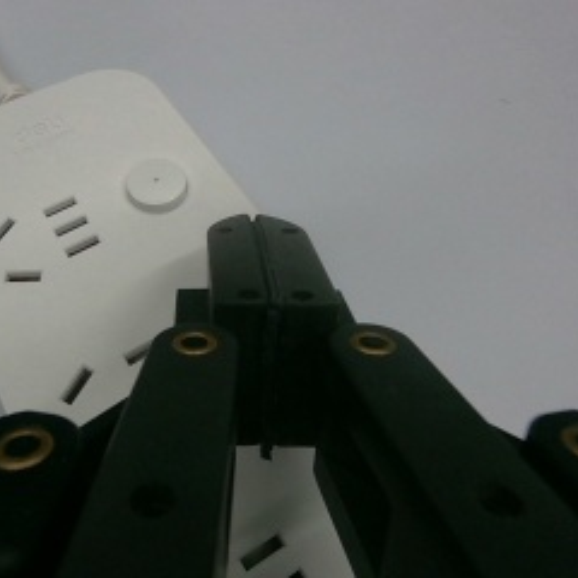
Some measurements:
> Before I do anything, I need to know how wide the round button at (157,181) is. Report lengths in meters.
0.014 meters.
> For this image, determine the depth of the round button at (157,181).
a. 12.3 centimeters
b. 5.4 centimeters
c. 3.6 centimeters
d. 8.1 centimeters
a
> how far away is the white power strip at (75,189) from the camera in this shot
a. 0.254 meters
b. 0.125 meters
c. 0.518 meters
b
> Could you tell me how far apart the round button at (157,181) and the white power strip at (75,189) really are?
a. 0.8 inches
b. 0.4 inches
a
